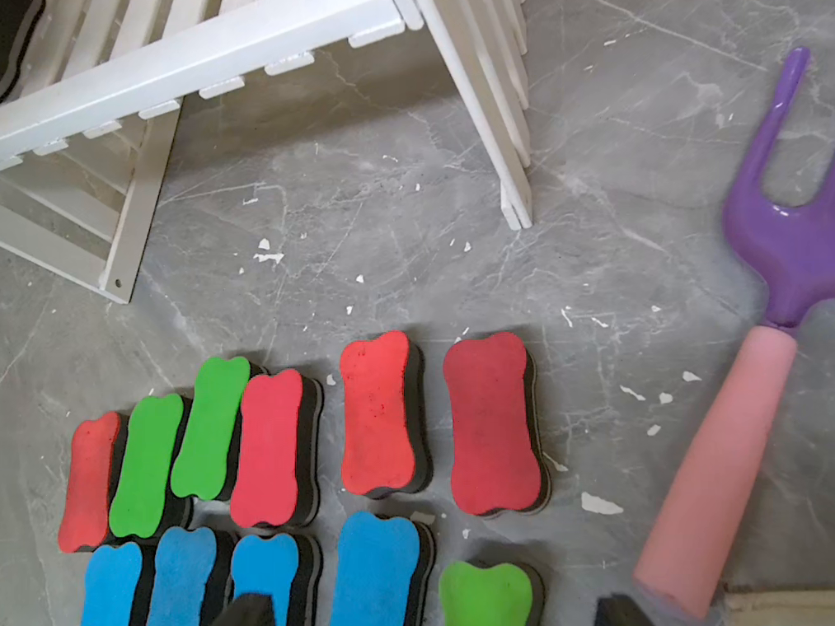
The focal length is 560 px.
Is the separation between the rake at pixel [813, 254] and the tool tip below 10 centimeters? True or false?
false

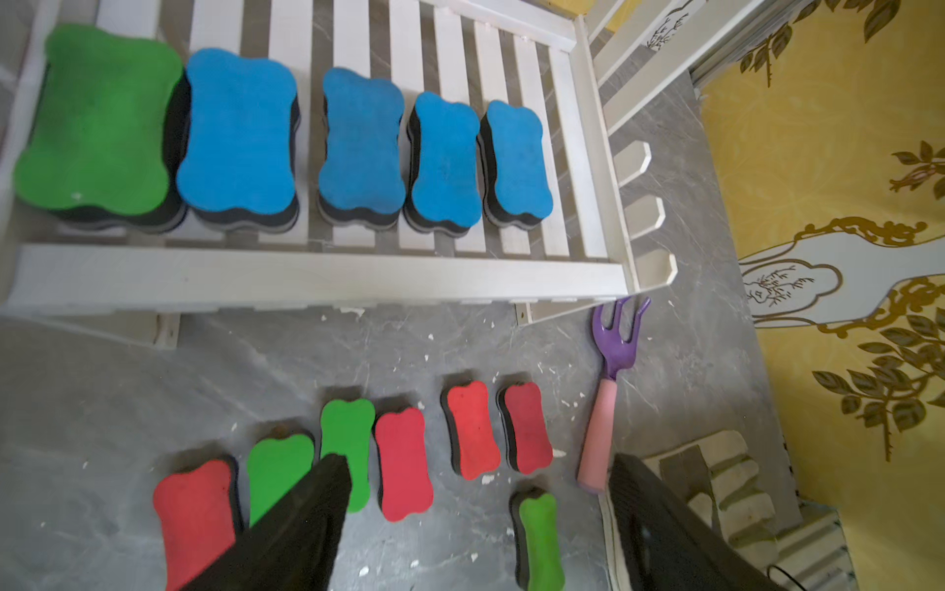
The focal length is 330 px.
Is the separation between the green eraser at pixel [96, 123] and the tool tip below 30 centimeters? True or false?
true

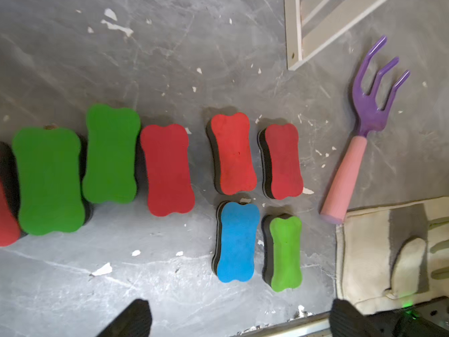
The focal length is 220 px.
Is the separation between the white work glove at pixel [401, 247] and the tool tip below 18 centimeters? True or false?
false

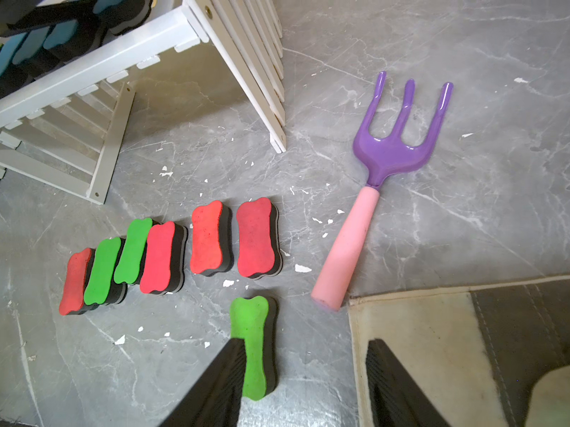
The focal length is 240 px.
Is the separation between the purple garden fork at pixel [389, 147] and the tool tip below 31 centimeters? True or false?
true

